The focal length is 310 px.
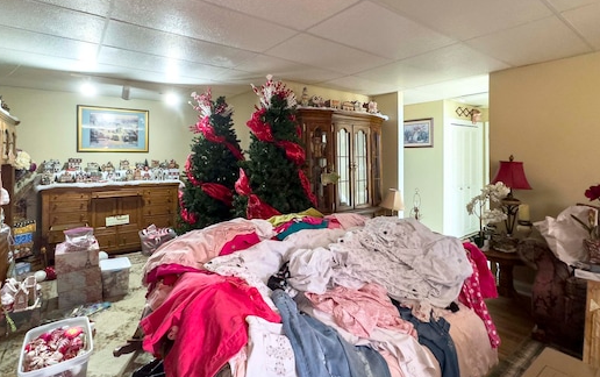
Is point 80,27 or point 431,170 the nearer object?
point 80,27

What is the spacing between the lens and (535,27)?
233 cm

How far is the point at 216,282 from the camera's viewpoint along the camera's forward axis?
4.07 feet

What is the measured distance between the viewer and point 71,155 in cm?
430

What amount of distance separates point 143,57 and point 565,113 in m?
3.96

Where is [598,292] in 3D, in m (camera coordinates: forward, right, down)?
(1.40, 1.30, 0.46)

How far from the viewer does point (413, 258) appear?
1.72 m

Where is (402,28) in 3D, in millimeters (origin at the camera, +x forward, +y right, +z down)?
(2311, 737, -1154)

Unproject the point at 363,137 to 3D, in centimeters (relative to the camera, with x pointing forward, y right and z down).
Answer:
(398, 79, -64)

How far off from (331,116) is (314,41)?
3.88 feet

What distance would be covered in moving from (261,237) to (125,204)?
3.50 meters

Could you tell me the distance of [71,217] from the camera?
3.93 meters

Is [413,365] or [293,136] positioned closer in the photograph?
[413,365]

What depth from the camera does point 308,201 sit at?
10.3ft

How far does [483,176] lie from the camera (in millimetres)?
6084

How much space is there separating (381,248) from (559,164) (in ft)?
8.00

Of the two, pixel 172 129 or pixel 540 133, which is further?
pixel 172 129

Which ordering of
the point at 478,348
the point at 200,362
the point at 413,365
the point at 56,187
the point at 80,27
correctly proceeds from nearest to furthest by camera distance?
1. the point at 200,362
2. the point at 413,365
3. the point at 478,348
4. the point at 80,27
5. the point at 56,187

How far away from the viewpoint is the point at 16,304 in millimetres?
2387

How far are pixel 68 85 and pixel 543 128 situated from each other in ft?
17.8

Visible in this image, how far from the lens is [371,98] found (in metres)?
4.59

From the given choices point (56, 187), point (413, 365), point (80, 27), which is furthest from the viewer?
point (56, 187)

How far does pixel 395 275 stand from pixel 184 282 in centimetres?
106
